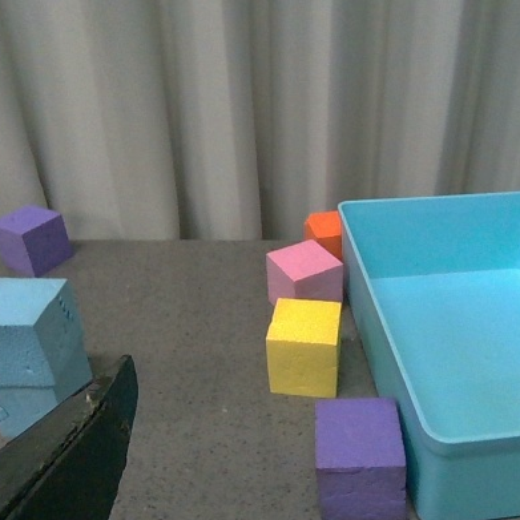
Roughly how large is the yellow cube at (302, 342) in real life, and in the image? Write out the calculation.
Physical size ~ 8.2 cm
Edges: (299, 394), (305, 300)
Size in the image = sqrt((305 - 299)**2 + (394 - 300)**2) = 94 px
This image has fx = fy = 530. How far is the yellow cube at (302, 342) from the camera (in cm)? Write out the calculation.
Distance = focal length * physical size / size in the image = 530 * 8.2 / 94 = 46.2 cm
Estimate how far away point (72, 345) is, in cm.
42.9
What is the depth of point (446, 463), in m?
0.32
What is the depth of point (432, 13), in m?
0.59
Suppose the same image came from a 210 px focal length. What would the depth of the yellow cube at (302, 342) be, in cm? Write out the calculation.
Distance = focal length * physical size / size in the image = 210 * 8.2 / 94 = 18.3 cm
